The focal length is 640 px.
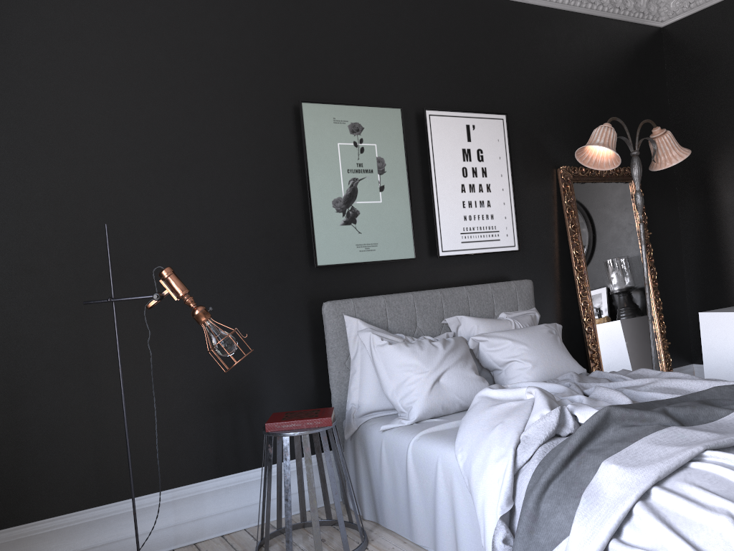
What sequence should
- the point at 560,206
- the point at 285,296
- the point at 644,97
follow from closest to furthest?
the point at 285,296 < the point at 560,206 < the point at 644,97

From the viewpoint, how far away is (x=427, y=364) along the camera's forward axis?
3.69 metres

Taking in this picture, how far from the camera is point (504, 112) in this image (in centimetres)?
499

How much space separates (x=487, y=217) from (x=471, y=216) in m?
0.16

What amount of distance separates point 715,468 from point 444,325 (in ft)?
7.92

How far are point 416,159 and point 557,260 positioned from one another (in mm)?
1538

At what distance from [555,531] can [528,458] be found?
423mm

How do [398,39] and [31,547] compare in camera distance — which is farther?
[398,39]

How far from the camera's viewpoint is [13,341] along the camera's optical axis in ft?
10.7

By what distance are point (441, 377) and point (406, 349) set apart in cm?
26

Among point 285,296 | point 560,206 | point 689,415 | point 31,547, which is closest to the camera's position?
point 689,415

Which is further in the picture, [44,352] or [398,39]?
[398,39]

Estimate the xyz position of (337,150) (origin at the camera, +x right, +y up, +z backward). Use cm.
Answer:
(-20, 91, -419)

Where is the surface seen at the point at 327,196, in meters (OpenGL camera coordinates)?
(-0.25, 0.59, -4.14)

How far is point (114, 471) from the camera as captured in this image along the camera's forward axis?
3.49 metres

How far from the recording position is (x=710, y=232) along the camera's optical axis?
577 centimetres

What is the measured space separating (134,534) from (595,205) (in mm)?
4258

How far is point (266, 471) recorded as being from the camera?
3.50 meters

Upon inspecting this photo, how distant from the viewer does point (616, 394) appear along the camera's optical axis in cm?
308

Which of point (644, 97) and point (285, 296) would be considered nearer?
point (285, 296)

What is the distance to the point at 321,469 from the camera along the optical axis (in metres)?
3.66

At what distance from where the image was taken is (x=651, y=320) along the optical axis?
4.73m

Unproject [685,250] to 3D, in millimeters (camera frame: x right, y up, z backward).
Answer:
(3009, 360, -6001)
